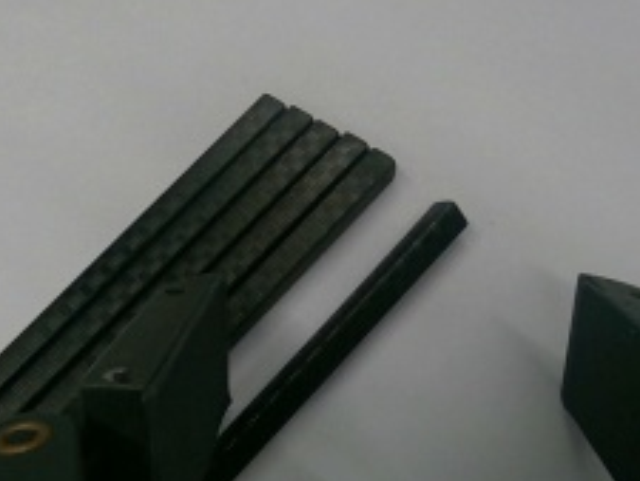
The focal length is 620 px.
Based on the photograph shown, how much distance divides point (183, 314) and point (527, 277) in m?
0.068

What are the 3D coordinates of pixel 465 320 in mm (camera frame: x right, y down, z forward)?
(27, 15, 114)

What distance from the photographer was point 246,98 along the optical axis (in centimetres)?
13.9

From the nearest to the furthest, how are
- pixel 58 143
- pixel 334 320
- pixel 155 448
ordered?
pixel 155 448, pixel 334 320, pixel 58 143

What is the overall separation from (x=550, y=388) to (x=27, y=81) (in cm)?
12.9

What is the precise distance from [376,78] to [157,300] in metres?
0.079

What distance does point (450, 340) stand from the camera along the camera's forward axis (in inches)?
4.41

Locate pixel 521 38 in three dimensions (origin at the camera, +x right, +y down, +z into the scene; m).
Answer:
(0.047, -0.047, 0.145)

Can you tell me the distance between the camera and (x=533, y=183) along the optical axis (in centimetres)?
12.6

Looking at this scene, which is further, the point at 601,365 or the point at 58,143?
the point at 58,143

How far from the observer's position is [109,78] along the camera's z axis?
0.143 meters

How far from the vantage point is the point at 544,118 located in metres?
0.134

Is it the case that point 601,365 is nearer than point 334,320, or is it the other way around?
point 601,365

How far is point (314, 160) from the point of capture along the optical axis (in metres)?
0.126

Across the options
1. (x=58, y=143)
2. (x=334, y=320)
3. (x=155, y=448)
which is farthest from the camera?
(x=58, y=143)

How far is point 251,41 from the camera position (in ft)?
0.481

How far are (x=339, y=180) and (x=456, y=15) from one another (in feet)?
0.184

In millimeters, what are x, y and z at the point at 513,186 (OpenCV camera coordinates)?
(40, -11, 126)

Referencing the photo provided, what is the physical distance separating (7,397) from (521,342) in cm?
9.1

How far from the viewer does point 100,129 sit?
0.447 ft

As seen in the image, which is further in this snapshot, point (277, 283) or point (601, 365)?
point (277, 283)

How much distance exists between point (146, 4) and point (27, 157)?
0.159ft

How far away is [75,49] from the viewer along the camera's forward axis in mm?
147
